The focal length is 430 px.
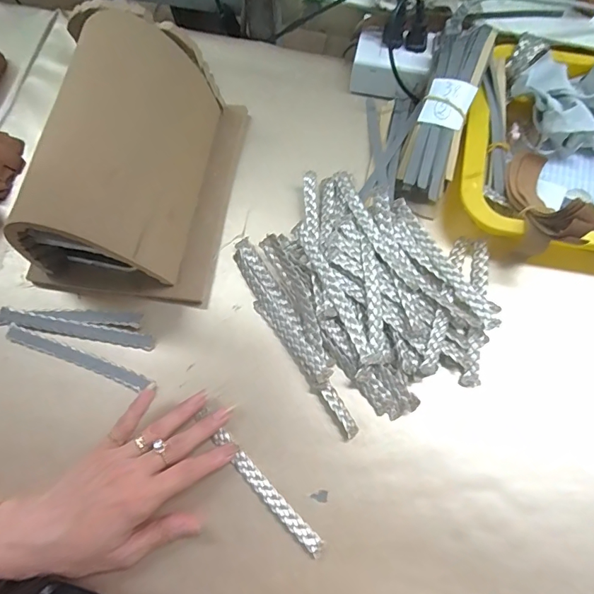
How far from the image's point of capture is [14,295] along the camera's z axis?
0.382m

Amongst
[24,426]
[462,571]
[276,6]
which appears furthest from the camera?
[276,6]

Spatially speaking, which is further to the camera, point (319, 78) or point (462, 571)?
point (319, 78)

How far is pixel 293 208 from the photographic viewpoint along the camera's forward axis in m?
0.405

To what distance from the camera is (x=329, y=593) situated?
308 mm

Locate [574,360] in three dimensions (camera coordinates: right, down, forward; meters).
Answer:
(0.236, 0.054, 0.365)

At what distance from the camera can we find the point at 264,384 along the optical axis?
0.355 m

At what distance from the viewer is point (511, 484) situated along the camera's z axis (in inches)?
12.81

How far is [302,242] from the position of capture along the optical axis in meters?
0.370

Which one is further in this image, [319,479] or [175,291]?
[175,291]

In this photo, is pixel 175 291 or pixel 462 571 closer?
pixel 462 571

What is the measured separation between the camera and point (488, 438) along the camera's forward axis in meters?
0.338

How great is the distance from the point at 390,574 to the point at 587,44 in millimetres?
496

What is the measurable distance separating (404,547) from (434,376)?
0.130 m

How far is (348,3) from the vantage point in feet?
1.322

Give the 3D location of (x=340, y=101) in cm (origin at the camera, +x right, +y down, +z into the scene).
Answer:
(4.4, -19.6, 43.1)

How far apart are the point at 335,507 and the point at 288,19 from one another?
0.465m

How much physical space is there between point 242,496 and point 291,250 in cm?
20.4

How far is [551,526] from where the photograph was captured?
1.028 feet

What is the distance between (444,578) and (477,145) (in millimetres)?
344

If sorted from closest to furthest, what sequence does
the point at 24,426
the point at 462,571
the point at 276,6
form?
the point at 462,571
the point at 24,426
the point at 276,6

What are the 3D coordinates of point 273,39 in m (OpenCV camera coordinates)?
(-0.025, -0.270, 0.449)

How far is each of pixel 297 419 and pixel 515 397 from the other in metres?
0.178
